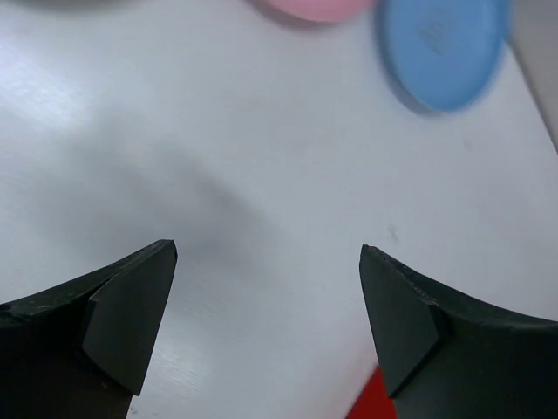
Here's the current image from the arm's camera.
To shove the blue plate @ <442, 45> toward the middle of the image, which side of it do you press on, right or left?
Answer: Right.
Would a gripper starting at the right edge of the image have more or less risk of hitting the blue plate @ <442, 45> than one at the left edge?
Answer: More.
